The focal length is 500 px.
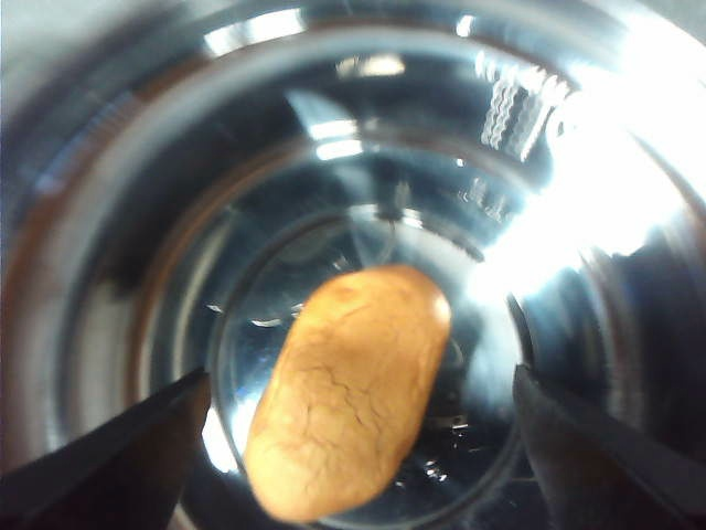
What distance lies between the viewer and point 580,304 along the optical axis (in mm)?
178

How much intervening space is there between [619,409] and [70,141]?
0.193 m

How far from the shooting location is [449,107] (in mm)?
165

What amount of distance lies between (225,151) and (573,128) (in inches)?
4.65

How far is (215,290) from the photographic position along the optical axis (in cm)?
21.6

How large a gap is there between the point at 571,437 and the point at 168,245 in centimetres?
15.9

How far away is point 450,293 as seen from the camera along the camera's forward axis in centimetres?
21.3

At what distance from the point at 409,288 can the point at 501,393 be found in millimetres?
78

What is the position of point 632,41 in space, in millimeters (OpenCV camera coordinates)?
(61, -50, 113)

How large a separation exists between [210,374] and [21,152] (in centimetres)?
11.1

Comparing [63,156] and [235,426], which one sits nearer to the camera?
[63,156]

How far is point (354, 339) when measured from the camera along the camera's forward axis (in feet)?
0.480

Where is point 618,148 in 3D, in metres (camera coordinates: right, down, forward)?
(0.068, -0.031, 0.134)

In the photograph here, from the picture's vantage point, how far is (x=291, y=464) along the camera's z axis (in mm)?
144

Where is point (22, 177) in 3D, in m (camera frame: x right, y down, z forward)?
(-0.100, -0.026, 0.148)

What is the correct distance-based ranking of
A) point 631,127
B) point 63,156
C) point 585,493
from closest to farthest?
1. point 585,493
2. point 631,127
3. point 63,156

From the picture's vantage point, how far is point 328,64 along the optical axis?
16.1cm

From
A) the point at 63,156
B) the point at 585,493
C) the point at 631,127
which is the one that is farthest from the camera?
the point at 63,156

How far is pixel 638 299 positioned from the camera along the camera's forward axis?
152 mm

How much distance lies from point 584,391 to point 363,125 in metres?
0.126

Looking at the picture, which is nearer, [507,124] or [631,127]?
[631,127]

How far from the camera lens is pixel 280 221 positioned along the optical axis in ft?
0.699

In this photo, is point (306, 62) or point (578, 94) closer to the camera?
point (578, 94)
